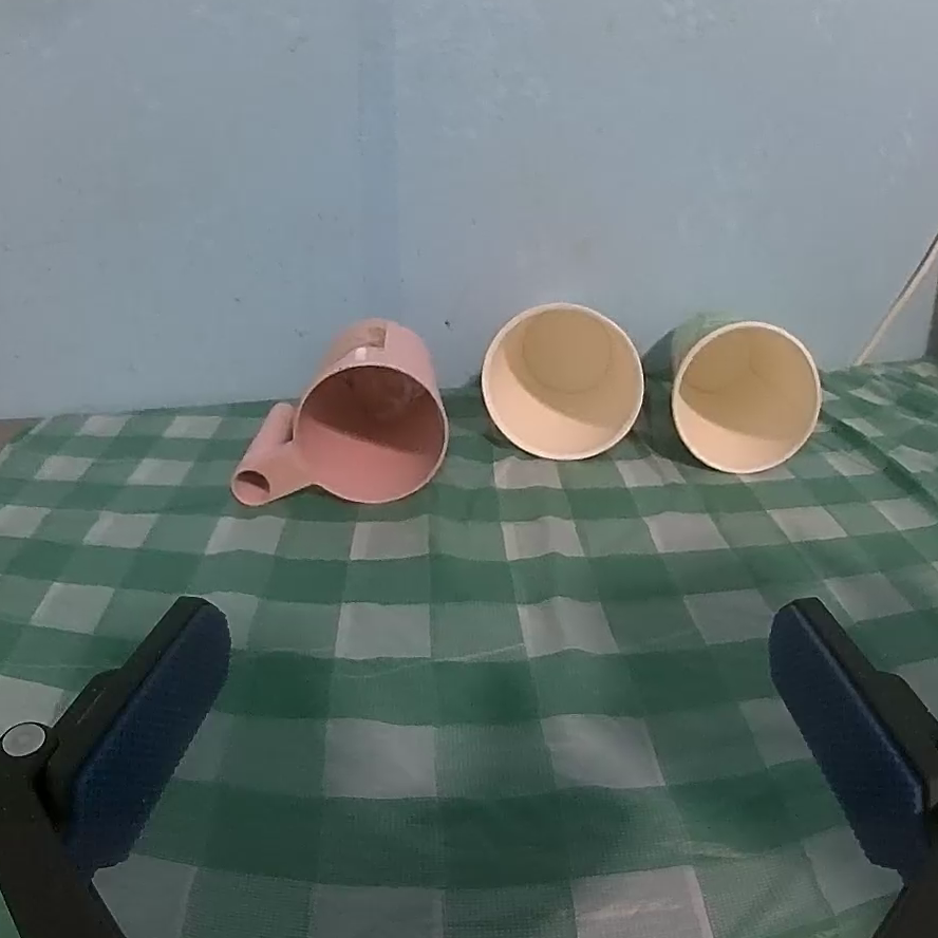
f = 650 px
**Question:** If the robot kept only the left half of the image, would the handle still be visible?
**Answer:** yes

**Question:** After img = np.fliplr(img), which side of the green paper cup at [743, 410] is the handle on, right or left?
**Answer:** right

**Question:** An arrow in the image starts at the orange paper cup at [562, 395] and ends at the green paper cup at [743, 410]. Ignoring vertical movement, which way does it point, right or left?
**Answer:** right

